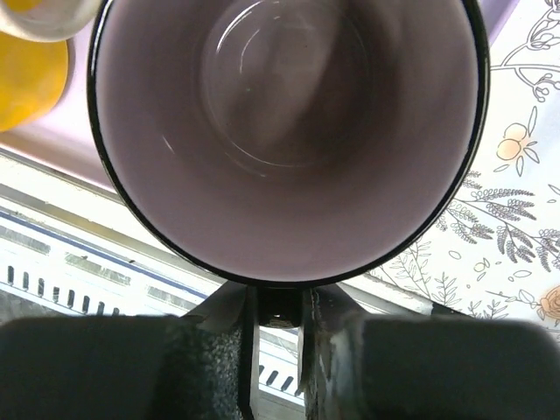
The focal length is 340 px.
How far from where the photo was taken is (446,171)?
81mm

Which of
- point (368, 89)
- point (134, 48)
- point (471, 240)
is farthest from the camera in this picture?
point (471, 240)

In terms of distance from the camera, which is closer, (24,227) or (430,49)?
(430,49)

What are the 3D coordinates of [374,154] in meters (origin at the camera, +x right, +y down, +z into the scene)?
(0.031, -0.020, 0.114)

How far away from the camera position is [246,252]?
3.89 inches

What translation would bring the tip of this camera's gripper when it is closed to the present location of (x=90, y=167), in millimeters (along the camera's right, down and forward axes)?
(-104, -44, 35)

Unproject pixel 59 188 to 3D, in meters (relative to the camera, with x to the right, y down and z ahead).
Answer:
(-0.131, -0.015, 0.199)

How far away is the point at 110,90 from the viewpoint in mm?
78

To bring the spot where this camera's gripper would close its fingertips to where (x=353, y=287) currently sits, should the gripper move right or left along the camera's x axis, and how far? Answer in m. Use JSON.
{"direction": "right", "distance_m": 0.043}

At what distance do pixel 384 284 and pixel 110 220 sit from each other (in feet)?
0.552

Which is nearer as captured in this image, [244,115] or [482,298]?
[244,115]

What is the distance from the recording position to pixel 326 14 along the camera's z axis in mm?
130

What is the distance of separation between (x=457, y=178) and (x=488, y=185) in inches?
4.27

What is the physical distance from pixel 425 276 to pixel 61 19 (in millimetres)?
205

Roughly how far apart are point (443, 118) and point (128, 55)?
3.04 inches

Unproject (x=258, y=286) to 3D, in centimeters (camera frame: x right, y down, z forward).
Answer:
(-0.7, 2.0, 9.4)

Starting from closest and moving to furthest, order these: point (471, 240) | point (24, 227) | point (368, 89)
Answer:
point (368, 89) < point (471, 240) < point (24, 227)

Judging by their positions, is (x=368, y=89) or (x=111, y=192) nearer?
(x=368, y=89)

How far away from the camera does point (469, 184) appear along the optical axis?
0.170 metres

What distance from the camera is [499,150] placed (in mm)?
161

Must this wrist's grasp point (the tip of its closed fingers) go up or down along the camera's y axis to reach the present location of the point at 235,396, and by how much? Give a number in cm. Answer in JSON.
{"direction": "down", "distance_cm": 1.7}

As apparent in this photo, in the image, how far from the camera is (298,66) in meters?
0.138

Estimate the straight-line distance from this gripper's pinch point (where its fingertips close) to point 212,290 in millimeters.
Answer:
88

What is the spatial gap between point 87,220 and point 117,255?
29mm

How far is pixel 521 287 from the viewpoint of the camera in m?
0.192

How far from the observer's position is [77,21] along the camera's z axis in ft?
0.394

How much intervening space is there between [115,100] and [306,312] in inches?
2.67
